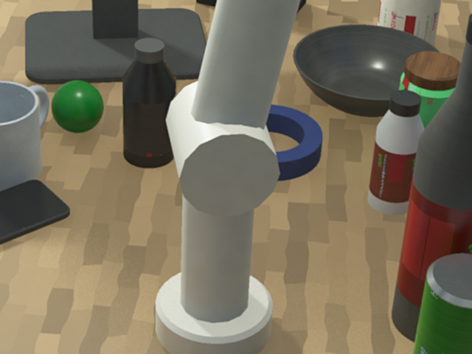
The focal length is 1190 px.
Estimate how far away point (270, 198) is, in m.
1.211
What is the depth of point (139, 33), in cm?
146.8
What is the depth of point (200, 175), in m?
0.895
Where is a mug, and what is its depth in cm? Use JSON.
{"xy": [21, 132], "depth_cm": 117.1}
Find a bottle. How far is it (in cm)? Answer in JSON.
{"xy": [147, 106], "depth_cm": 120.1}
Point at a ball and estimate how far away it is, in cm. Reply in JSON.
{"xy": [77, 106], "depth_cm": 125.7}
